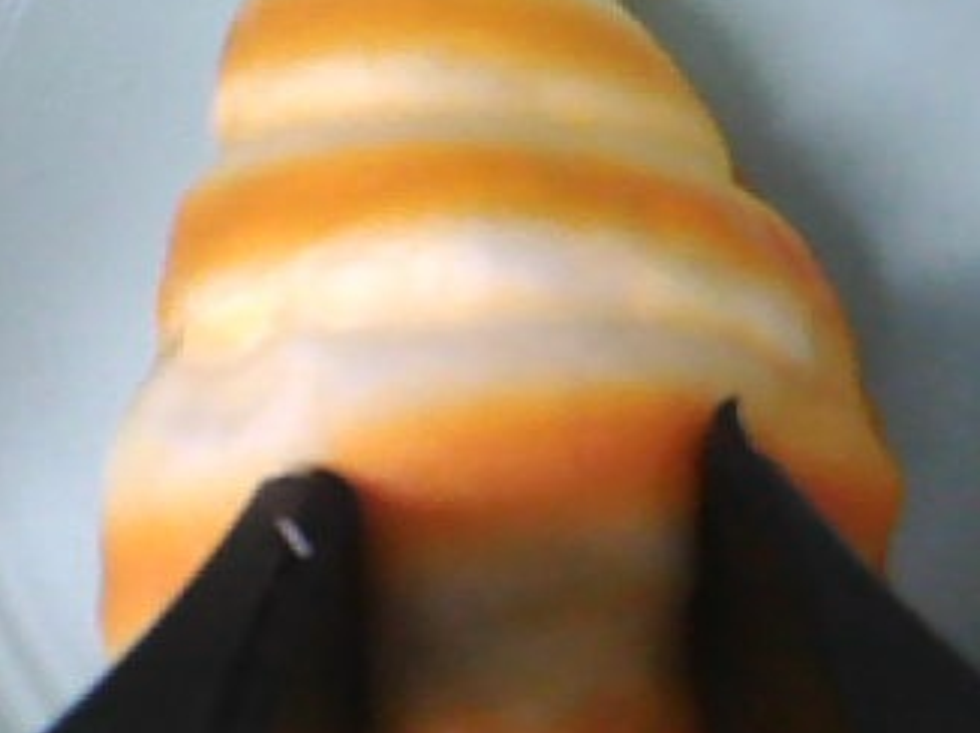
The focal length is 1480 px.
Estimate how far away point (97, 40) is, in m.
0.209
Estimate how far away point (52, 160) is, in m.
0.209
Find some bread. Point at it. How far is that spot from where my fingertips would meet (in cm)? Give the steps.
Where the fingertips would meet: at (530, 584), depth ≈ 11.7 cm
Bread: at (479, 274), depth ≈ 11.6 cm
Ahead = object depth − fingertip depth = 11.6 − 11.7 = -0.1 cm
Right of the fingertips ≈ -0.4 cm
Down from the fingertips ≈ -2.4 cm
Total distance = √(ahead² + right² + down²) = √((-0.1)² + (-0.4)² + (-2.4)²) = 2.4 cm
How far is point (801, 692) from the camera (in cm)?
8.4
